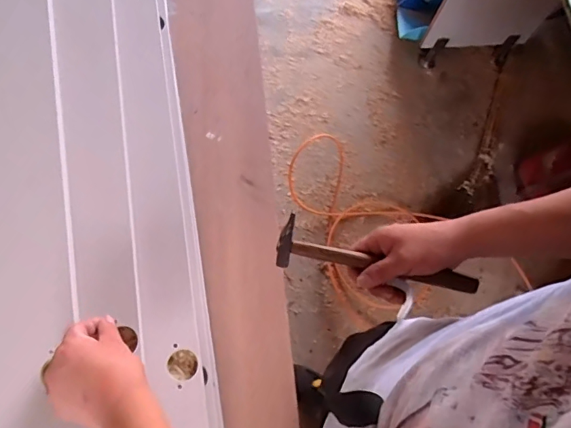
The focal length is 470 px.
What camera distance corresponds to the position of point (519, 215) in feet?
1.633

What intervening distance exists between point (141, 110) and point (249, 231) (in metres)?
0.238

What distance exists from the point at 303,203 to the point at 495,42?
38.84 inches

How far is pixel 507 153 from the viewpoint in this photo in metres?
1.753

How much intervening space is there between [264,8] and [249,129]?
1337 mm

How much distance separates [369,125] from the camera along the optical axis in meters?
1.720

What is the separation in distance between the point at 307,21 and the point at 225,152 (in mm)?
1294

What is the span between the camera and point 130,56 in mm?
695

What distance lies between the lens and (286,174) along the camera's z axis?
158.1cm

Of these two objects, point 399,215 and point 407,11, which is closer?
point 399,215

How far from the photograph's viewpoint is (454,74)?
5.978 ft

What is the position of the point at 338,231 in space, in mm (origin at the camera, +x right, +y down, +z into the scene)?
(177, 60, 1560)

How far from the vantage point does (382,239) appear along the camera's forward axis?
1.803 feet

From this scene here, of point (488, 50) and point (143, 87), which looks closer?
point (143, 87)

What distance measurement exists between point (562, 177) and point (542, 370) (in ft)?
4.279

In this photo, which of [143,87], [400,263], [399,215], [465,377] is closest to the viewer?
[465,377]

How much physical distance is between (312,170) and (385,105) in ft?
1.335

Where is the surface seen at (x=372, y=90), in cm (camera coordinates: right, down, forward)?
(32.5, -46.3, 176.5)

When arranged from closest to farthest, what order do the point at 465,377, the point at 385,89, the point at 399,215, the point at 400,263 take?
the point at 465,377, the point at 400,263, the point at 399,215, the point at 385,89

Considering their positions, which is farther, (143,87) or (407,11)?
(407,11)

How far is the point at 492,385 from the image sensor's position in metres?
0.307

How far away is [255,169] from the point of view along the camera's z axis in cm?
73.8

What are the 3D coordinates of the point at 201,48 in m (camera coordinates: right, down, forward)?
(-0.144, -0.284, 0.805)
